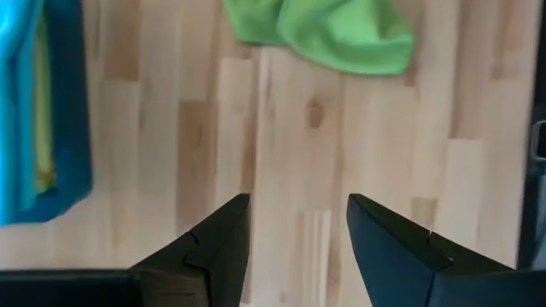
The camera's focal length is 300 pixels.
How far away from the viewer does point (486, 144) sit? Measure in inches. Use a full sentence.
Point (486, 144) is at a depth of 13.6 in.
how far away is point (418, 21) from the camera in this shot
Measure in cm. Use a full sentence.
Relative to the camera, point (418, 21) sits at a depth of 33.6 cm.
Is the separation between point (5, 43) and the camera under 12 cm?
no
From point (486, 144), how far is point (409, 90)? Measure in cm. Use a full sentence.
Going straight from point (486, 144) to point (409, 90) covers 11.2 cm.
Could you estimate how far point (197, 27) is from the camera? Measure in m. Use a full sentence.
Relative to the camera, point (197, 27) sits at a depth of 0.331 m.
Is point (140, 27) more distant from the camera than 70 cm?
no
